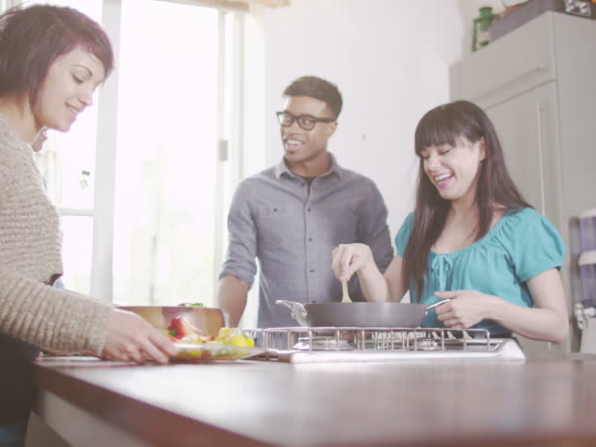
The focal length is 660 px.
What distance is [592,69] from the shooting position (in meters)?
2.61

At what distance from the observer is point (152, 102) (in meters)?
2.69

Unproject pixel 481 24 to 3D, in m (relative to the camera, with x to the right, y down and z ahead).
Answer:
(0.84, -0.90, 3.04)

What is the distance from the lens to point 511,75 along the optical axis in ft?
8.90

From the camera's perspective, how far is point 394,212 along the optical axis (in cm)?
279

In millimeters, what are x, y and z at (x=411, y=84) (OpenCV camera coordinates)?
(503, -619, 2960)

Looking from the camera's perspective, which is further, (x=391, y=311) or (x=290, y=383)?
(x=391, y=311)

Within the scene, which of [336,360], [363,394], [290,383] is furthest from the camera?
[336,360]

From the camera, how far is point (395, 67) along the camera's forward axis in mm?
2944

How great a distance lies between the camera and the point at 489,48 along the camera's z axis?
2.84m

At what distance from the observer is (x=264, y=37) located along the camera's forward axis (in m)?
2.71

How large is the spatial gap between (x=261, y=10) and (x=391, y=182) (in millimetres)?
901

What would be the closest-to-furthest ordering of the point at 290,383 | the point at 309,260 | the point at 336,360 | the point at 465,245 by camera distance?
the point at 290,383
the point at 336,360
the point at 465,245
the point at 309,260

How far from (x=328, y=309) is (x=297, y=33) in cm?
205

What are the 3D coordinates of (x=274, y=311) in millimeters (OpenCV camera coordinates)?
(-86, 317, 2381)

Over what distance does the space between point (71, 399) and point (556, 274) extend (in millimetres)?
1139

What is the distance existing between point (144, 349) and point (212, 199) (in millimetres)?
2040

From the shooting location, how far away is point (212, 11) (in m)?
2.87

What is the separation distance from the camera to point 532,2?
8.79 ft

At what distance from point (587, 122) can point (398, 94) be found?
0.78 meters

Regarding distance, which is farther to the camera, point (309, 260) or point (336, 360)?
point (309, 260)

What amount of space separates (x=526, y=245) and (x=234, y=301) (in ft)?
4.11

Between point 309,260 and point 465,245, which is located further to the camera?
point 309,260
